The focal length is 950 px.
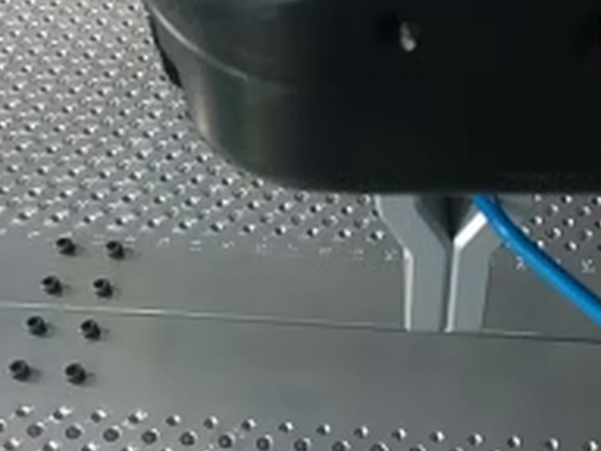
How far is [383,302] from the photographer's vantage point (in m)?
0.551

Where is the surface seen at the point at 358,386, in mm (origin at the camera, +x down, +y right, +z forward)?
(88, 31, 513)

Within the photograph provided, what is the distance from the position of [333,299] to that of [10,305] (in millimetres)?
186

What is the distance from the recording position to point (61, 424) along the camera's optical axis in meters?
0.506

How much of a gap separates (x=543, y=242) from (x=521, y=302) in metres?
0.051

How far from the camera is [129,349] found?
1.760 feet

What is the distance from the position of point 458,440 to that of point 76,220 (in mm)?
276

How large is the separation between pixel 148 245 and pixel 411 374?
0.183 m

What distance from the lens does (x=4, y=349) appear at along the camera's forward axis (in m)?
0.541

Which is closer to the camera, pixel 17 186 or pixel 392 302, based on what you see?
pixel 392 302

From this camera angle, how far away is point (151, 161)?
64.0 centimetres

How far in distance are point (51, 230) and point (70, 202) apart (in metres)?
0.025

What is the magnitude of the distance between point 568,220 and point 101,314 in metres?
0.289

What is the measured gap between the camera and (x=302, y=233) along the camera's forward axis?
1.939ft

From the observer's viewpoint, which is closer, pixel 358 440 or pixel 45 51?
pixel 358 440

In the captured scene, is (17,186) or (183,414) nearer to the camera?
(183,414)

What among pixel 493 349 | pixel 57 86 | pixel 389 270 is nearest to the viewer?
pixel 493 349

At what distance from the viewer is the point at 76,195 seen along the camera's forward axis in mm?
620

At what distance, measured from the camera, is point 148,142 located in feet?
2.136

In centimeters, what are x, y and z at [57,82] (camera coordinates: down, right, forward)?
(-10.0, -17.1, 69.7)

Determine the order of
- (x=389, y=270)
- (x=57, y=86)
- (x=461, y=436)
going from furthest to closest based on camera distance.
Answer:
(x=57, y=86) > (x=389, y=270) > (x=461, y=436)

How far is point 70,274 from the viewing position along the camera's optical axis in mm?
576

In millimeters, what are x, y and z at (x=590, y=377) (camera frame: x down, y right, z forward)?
(83, 159, 510)
